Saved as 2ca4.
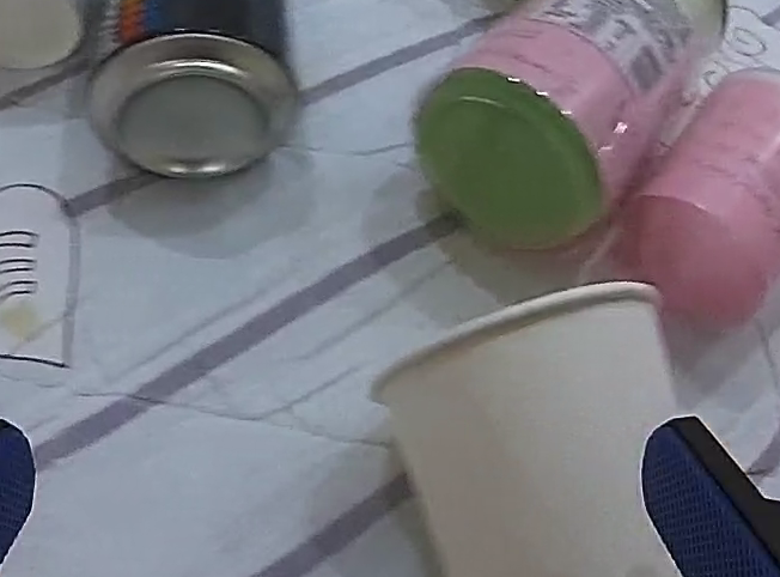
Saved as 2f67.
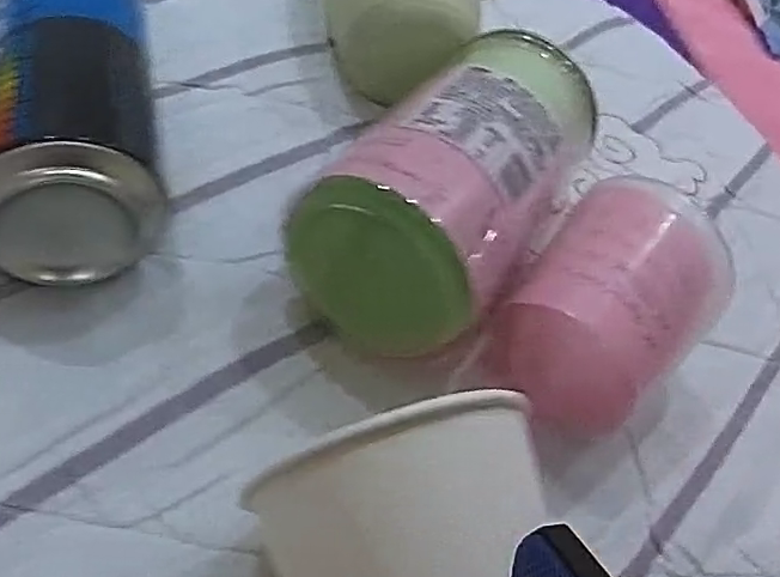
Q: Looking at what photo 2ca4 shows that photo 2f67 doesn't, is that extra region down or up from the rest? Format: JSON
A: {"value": "down"}
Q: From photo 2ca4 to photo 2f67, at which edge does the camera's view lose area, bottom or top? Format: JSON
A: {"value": "bottom"}
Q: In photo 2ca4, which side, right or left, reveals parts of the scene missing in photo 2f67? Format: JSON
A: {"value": "left"}
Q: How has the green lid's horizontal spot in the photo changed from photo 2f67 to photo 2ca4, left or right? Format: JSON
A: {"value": "right"}
